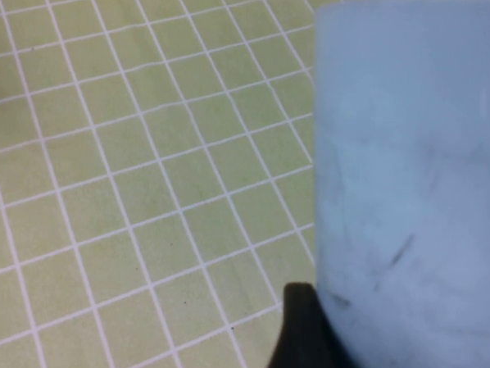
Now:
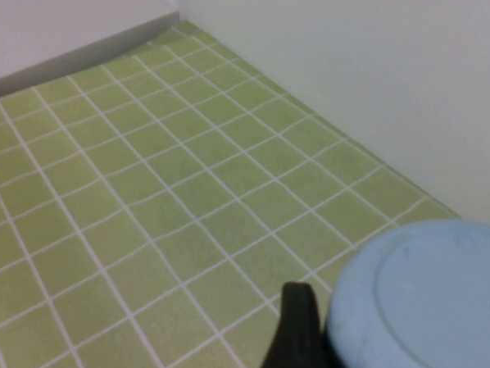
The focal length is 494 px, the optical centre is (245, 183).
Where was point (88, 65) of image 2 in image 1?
out of view
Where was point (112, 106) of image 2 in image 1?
out of view
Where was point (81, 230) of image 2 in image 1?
[281, 28]
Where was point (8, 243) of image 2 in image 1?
[224, 23]
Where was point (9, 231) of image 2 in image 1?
[223, 12]
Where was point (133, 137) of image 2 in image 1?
out of view
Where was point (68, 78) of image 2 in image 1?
out of view
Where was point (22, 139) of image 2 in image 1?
out of view
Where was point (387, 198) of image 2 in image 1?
out of view
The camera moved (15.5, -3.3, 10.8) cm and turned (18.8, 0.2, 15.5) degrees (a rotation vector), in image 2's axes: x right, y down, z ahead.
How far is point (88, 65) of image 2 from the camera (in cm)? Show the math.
Same point in image 1: out of view, so can't triangulate
Estimated depth ≈ 66.1 cm
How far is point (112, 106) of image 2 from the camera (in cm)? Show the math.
Same point in image 1: out of view, so can't triangulate
Estimated depth ≈ 57.5 cm
